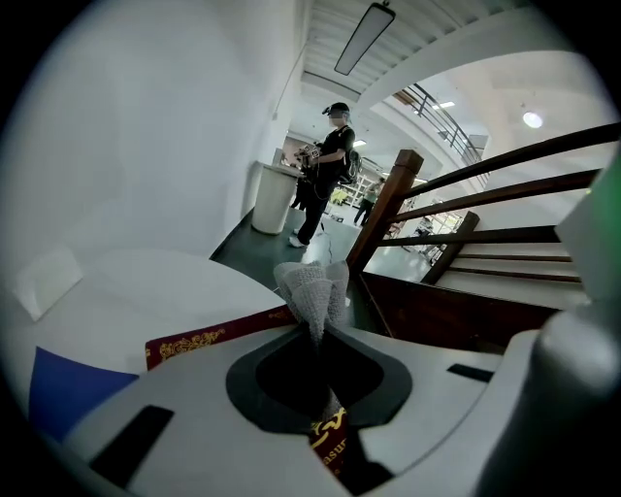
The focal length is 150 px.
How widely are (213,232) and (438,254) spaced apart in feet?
15.583

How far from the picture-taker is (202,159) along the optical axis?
528 millimetres

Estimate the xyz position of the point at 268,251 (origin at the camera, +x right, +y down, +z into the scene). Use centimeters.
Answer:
(-42.8, 1.1, 138.9)

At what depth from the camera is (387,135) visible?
9.414 ft

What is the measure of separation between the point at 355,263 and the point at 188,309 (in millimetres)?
1336

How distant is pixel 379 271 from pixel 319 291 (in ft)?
6.861

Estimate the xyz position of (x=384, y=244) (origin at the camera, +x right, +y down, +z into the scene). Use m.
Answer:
(0.597, -0.055, 1.141)

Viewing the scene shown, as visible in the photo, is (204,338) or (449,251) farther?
(449,251)

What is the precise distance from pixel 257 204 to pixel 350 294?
1.356 m

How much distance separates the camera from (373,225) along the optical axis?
1.178 meters

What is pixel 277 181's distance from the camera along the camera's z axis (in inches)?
54.36

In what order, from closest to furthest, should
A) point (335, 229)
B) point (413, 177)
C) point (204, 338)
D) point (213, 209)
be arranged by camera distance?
point (204, 338) < point (213, 209) < point (413, 177) < point (335, 229)

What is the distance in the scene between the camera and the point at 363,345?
0.069m

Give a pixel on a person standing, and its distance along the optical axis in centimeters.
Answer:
(329, 165), 125.9 centimeters

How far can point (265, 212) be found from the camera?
60.60 inches

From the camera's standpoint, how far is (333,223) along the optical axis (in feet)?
9.877

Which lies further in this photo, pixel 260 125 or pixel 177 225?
pixel 260 125

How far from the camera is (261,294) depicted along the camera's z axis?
198mm
